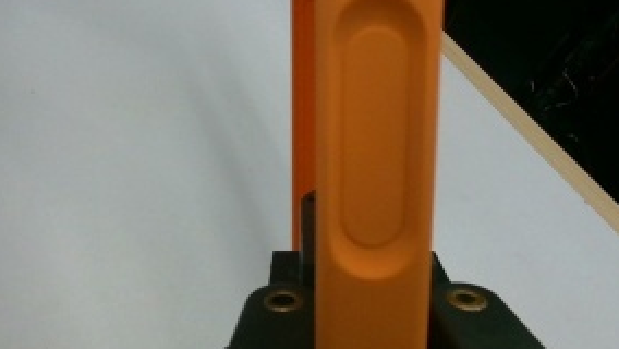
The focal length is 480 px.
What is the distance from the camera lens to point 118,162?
251mm

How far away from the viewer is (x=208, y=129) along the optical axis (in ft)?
0.970

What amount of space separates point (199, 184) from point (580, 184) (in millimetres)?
395

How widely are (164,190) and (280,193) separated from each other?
6.6 cm

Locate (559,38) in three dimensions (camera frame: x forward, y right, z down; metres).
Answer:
(1.460, 0.761, -0.415)

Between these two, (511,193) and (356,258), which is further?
(511,193)

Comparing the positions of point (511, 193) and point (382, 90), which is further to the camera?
point (511, 193)

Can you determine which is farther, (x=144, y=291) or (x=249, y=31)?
(x=249, y=31)

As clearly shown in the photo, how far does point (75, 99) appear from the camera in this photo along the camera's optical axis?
0.272 meters

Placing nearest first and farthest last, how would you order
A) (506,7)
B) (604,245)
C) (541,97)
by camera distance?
(604,245), (506,7), (541,97)

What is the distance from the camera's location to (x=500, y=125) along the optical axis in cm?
45.5

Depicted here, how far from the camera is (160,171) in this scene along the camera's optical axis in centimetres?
25.7

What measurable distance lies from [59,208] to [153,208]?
0.138 ft

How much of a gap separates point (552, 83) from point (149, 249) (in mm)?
1964

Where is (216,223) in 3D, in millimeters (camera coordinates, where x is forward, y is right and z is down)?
(246, -48, 26)

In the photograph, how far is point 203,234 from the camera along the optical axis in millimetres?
237

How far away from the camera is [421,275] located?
0.055m

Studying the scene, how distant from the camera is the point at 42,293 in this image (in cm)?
18.7

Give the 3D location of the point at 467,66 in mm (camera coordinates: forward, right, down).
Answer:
(583, 192, -131)

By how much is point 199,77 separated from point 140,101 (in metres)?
0.053

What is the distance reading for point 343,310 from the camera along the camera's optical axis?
0.180 feet

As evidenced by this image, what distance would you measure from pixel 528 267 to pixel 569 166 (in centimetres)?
22.9

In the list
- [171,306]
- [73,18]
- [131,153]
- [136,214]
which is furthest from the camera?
[73,18]
